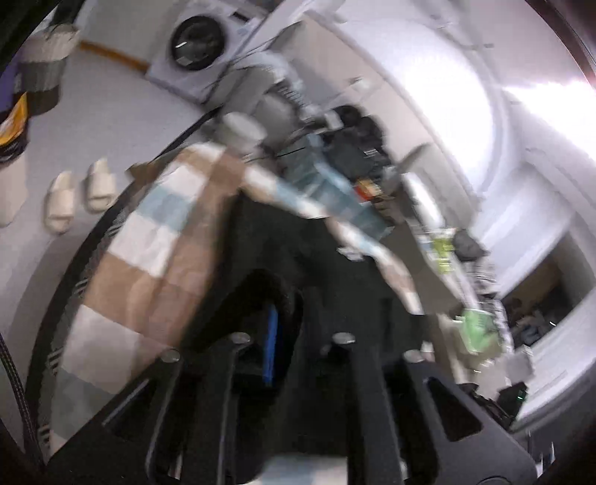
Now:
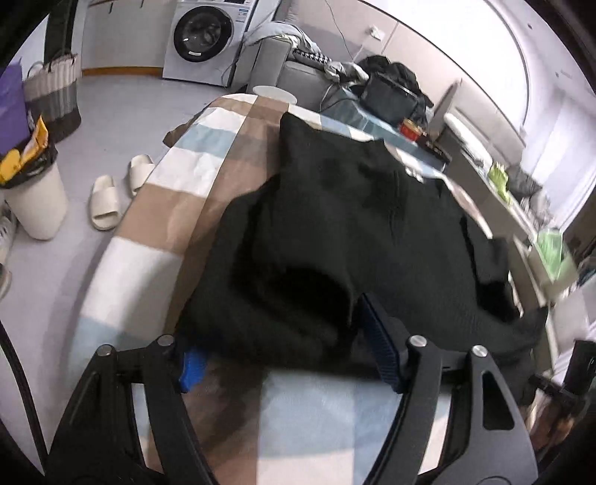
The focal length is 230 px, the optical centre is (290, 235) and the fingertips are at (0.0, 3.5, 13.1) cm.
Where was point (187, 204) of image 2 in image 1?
[142, 282]
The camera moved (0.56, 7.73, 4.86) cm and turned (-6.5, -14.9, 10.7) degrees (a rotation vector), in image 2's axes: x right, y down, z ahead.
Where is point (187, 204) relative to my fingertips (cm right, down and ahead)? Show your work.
Match in image 1: (142, 282)
Lens distortion: too large to triangulate
Depth ≈ 19.8 cm
Right of the camera ≈ -9.6 cm
Down from the camera ≈ -2.9 cm
Offset = (right, down, depth) - fingertips = (-9.6, -2.9, 19.8) - (0.0, 3.5, 13.1) = (-9.6, -6.4, 6.7) cm
If I closed now, would that point be between the fingertips? no
